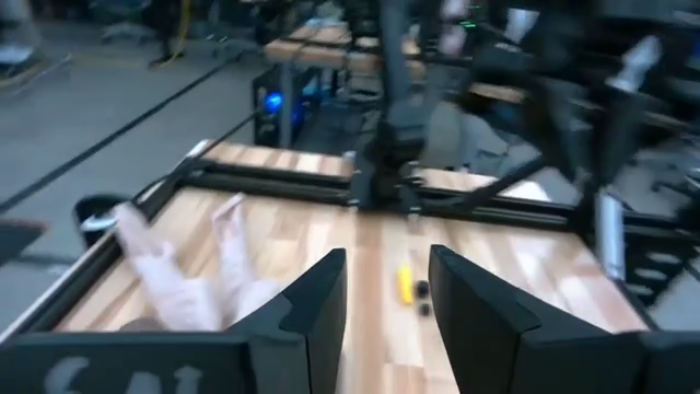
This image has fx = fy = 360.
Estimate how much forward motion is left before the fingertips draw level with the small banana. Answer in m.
~0.316 m.

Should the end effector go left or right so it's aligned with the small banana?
Right.

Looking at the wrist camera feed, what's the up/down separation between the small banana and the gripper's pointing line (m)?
Down 0.219 m.

